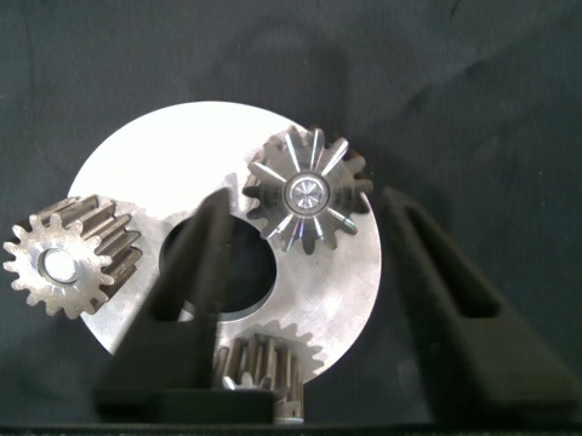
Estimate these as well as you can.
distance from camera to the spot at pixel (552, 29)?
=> roughly 14.6 cm
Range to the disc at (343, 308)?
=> roughly 17.3 cm
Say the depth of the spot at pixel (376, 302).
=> roughly 17.8 cm
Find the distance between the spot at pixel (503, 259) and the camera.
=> roughly 17.1 cm
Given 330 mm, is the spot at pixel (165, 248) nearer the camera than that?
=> yes
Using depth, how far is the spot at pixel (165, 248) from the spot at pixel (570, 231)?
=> roughly 17.0 cm
